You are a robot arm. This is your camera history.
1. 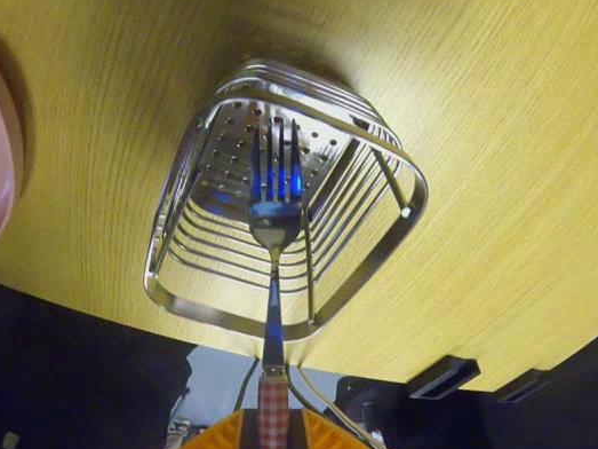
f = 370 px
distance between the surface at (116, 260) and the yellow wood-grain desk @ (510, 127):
28.6 cm
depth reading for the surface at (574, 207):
22.5 cm
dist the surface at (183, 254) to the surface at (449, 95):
20.7 cm
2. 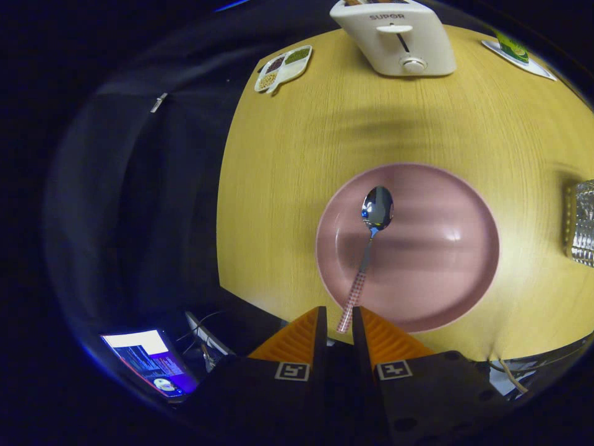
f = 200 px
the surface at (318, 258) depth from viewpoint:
24.5 cm
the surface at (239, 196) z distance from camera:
40.1 cm
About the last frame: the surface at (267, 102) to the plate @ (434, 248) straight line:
44.0 cm
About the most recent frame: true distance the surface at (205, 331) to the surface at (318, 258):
80.9 cm
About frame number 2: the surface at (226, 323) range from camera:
83.8 cm
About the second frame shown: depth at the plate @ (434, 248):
18.0 cm
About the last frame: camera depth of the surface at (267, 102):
36.7 cm
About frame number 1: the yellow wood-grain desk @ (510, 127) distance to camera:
19.2 cm
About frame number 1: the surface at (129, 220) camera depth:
23.4 cm
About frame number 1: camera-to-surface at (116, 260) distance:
25.6 cm
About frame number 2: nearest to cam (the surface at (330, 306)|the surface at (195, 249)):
the surface at (330, 306)
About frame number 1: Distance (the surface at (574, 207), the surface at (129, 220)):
31.9 cm
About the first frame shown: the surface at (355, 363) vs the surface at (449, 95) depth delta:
16.2 cm
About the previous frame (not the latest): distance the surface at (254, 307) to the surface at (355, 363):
13.6 cm
